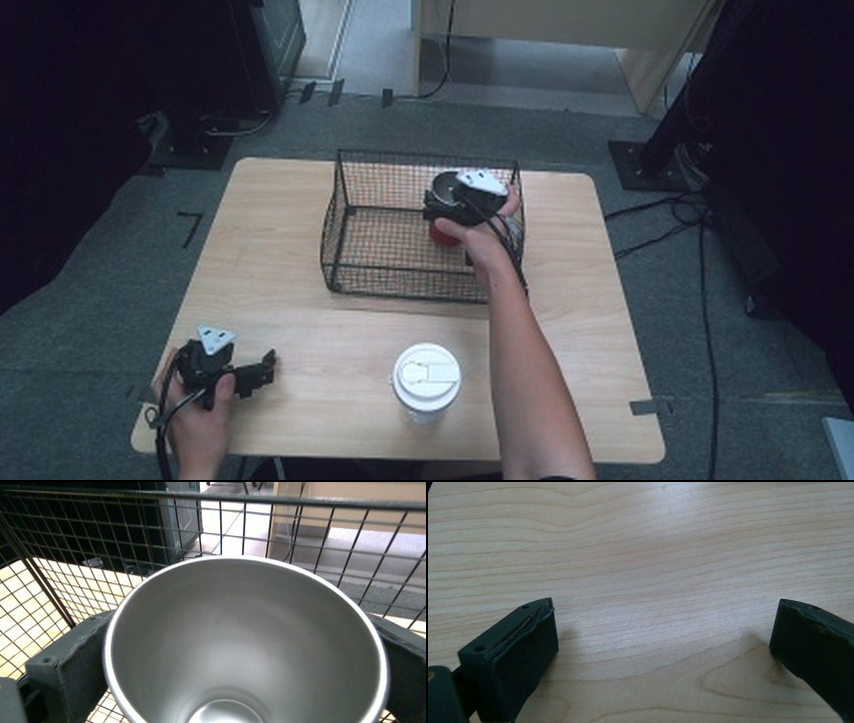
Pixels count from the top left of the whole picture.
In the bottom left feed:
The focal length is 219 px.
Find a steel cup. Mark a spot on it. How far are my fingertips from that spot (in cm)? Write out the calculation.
Where the fingertips would meet: pixel (229, 615), depth ≈ 11.2 cm
Steel cup: pixel (241, 643), depth ≈ 12.5 cm
Forward = object depth - fingertip depth = 12.5 - 11.2 = 1.3 cm
Right of the fingertips ≈ 0.8 cm
Down from the fingertips ≈ 1.7 cm
Total distance = √(forward² + right² + down²) = √(1.3² + 0.8² + 1.7²) = 2.3 cm
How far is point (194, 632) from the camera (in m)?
0.12
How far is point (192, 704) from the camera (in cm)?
12.6
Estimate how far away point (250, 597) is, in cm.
9.9
